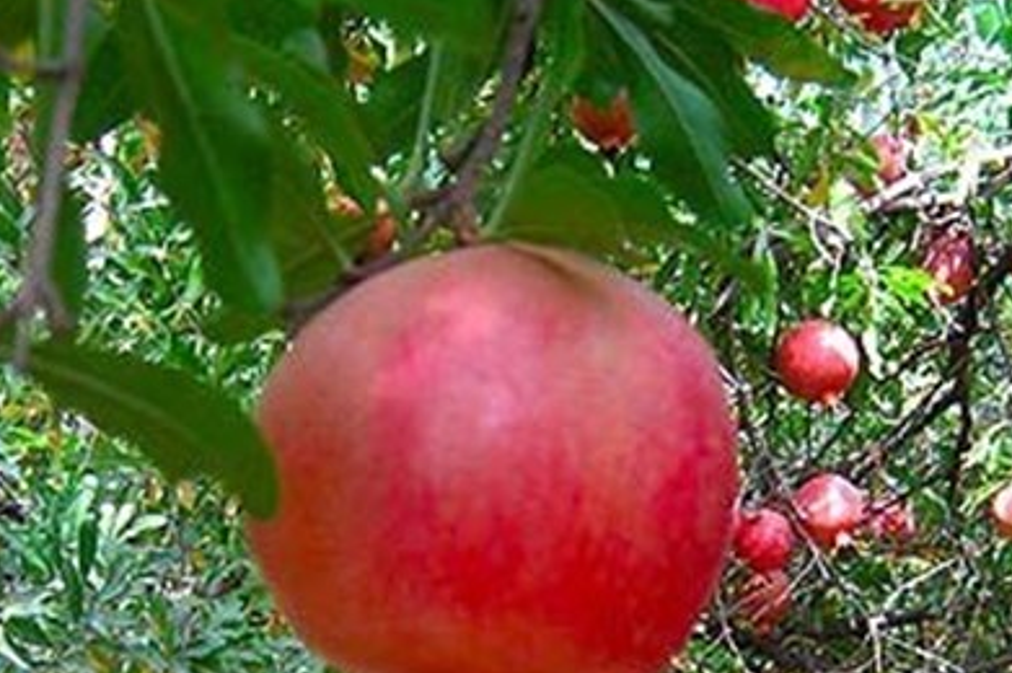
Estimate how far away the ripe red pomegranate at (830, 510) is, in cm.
268.4
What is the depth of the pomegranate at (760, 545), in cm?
263.1
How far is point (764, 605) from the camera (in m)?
2.861
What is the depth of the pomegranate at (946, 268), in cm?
297.3
